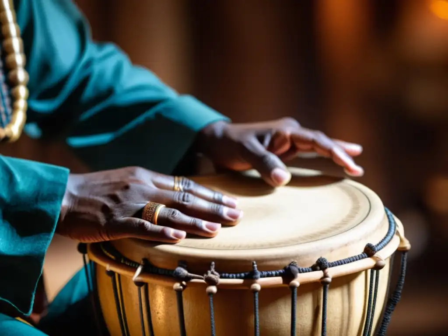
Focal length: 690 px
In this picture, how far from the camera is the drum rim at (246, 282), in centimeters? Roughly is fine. 63
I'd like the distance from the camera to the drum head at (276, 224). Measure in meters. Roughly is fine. 0.71
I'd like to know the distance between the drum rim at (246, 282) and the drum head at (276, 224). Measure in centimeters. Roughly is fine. 9
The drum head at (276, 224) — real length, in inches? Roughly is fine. 11
